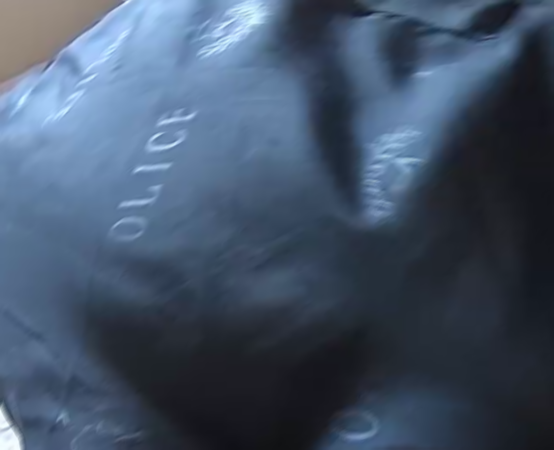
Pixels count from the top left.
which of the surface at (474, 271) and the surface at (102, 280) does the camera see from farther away the surface at (102, 280)
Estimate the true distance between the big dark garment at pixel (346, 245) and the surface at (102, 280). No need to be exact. 6 centimetres
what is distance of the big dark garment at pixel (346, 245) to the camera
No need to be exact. 10 centimetres
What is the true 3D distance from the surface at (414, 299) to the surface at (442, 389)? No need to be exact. 2 centimetres
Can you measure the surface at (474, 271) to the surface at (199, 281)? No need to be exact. 6 centimetres
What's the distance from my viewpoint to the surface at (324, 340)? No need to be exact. 10 centimetres
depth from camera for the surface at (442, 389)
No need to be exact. 9 centimetres
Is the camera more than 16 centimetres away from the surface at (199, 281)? no
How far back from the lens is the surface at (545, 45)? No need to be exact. 12 centimetres
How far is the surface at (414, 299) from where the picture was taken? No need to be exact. 10 centimetres
